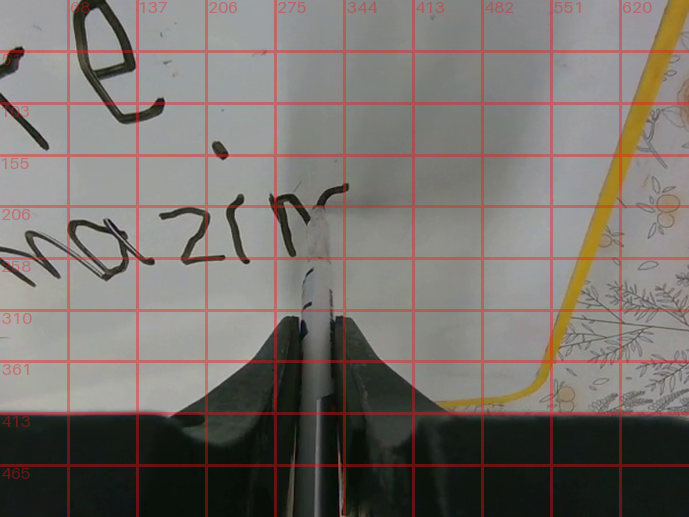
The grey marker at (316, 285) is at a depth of 14.9 centimetres.
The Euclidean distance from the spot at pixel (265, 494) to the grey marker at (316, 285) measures 9.2 centimetres.
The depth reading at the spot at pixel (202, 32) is 13.2 centimetres.
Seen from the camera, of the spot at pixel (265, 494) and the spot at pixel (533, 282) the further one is the spot at pixel (533, 282).
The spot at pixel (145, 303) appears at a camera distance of 21.6 centimetres.
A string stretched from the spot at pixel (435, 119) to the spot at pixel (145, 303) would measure 14.7 centimetres.
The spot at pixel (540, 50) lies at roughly 14.0 centimetres from the camera.
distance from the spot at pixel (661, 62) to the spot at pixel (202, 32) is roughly 12.8 centimetres
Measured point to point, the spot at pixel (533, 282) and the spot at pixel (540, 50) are 10.6 centimetres apart.
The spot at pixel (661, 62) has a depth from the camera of 14.3 centimetres.
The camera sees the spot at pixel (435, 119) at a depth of 15.4 centimetres.
